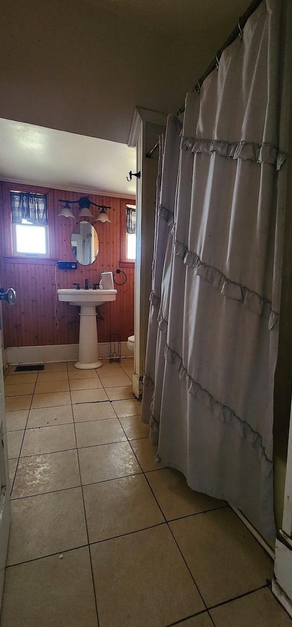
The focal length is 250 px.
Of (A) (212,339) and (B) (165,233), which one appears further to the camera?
(B) (165,233)

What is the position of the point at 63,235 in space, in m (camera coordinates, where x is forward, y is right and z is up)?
(3.09, -1.00, 0.95)

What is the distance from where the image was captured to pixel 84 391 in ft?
7.52

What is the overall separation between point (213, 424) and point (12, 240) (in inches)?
116

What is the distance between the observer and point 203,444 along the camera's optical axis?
3.45ft

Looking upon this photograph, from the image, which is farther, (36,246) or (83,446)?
(36,246)

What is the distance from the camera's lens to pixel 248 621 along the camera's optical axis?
716 millimetres

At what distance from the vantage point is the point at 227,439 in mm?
994

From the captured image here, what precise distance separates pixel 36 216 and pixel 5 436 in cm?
265

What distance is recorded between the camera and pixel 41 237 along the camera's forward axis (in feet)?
10.0

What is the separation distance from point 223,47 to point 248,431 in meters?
1.46

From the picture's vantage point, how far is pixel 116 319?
3.41m

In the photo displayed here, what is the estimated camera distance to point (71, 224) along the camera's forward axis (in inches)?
122

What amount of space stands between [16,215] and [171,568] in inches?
128

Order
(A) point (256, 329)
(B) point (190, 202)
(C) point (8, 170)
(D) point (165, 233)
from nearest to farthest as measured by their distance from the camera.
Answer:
1. (A) point (256, 329)
2. (B) point (190, 202)
3. (D) point (165, 233)
4. (C) point (8, 170)

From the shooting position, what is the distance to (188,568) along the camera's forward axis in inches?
33.5

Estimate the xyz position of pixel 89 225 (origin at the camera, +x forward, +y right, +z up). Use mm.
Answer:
(3164, -702, 1095)

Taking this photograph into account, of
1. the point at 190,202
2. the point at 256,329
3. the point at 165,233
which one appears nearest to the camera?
the point at 256,329

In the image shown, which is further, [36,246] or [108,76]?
[36,246]

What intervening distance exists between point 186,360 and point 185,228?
0.61 meters

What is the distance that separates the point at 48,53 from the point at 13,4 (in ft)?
0.77

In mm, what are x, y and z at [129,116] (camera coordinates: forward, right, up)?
(1836, -120, 1416)

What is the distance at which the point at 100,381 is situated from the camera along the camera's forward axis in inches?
100
